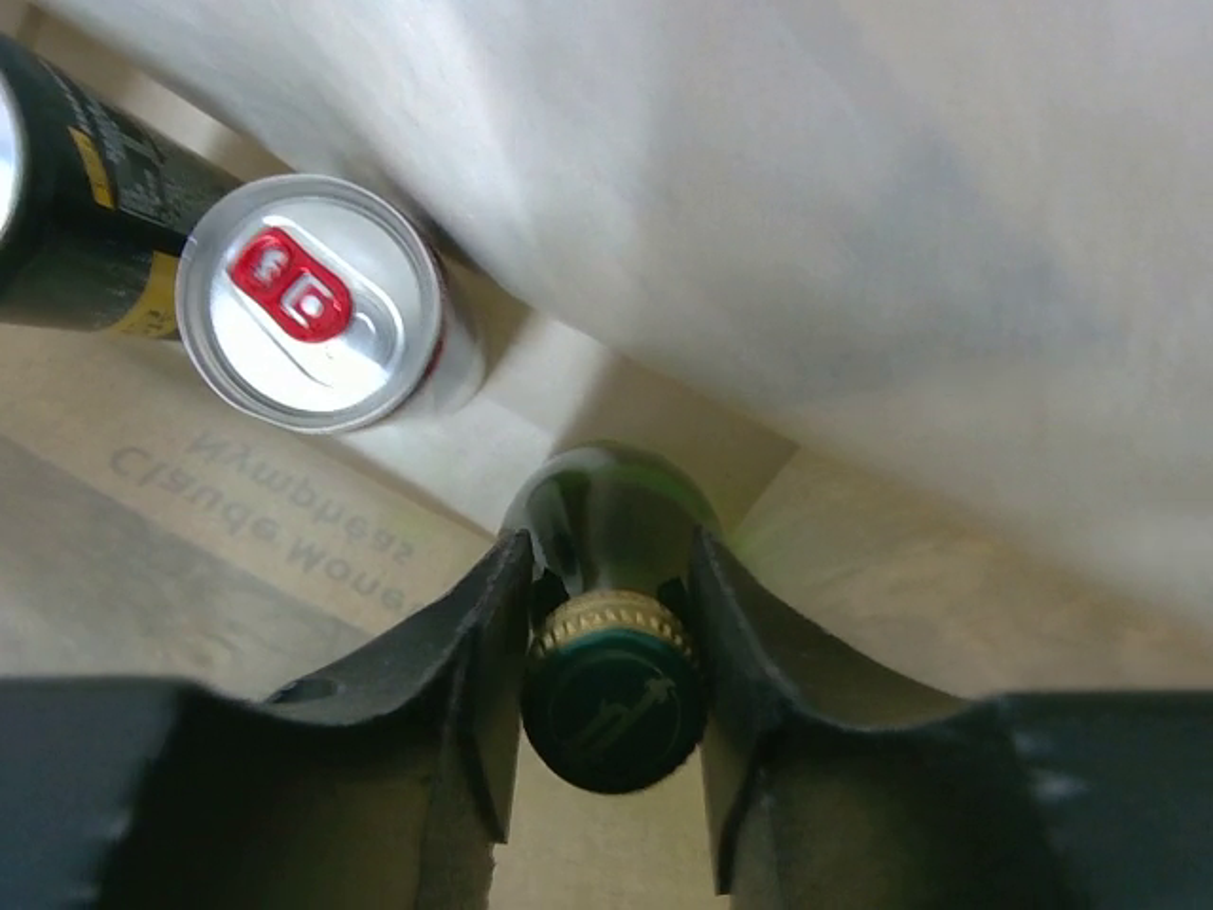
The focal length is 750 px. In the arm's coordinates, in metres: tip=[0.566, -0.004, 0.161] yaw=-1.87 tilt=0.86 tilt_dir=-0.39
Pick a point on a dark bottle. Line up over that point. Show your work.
Dark bottle: pixel (613, 691)
Spot straight below the gripper: (608, 550)
Gap right in the image: about -0.003 m
Gap up in the image: about -0.013 m
Image right, in the arm's axes = (cos(yaw), sin(yaw)) = (cos(-1.87), sin(-1.87)) = (-0.295, -0.956)
Image up, in the arm's axes = (-sin(yaw), cos(yaw)) = (0.956, -0.295)
Move = gap right * image right + gap up * image up = -0.003 * (-0.295, -0.956) + (-0.013) * (0.956, -0.295) = (-0.012, 0.007) m
Goal = tip + move = (0.566, -0.004) + (-0.012, 0.007) = (0.554, 0.003) m
Length of the move = sqrt((-0.012)^2 + 0.007^2) = 0.014 m
Lined up before the move (within 0.02 m)? 0.014 < 0.02, so yes
